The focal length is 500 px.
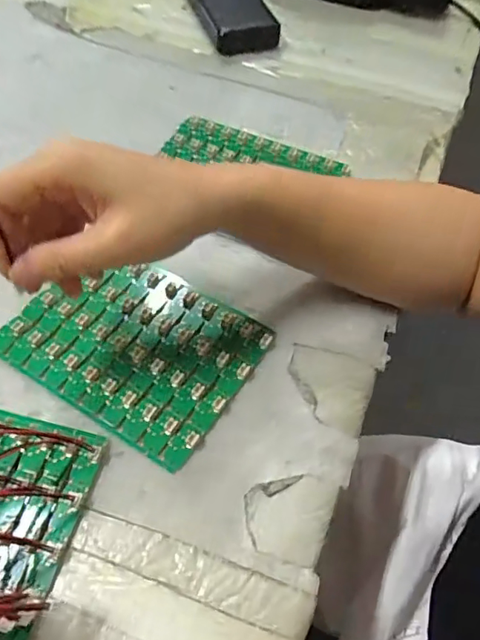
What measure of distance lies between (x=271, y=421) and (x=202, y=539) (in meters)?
0.089

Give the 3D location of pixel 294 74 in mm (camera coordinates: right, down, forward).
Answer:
(57, -255, 556)

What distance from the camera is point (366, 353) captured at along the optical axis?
0.371 meters

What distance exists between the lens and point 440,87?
21.98 inches

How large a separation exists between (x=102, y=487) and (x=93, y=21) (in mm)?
539

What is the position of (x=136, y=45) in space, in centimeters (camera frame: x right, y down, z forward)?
(-11.2, -29.4, 57.4)

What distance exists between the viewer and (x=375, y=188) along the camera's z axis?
1.137 ft

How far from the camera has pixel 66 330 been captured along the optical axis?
36.0 cm

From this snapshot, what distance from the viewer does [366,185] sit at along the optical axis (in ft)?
1.133

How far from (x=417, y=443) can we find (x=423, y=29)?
0.472 metres

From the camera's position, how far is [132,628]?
259mm

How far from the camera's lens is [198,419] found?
328 millimetres

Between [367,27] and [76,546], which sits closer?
[76,546]

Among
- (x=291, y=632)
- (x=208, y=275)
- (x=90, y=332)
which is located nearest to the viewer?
(x=291, y=632)

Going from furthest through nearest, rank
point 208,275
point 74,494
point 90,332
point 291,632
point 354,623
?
point 354,623 > point 208,275 > point 90,332 > point 74,494 > point 291,632

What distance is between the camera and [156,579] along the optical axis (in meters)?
0.274

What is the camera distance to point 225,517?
0.294 meters

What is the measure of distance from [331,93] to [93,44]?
258 millimetres

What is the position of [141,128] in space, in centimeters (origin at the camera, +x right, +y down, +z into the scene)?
(-9.7, -18.5, 51.1)

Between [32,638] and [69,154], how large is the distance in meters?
0.249

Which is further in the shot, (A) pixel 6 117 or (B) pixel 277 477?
(A) pixel 6 117

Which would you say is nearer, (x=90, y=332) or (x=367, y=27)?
(x=90, y=332)
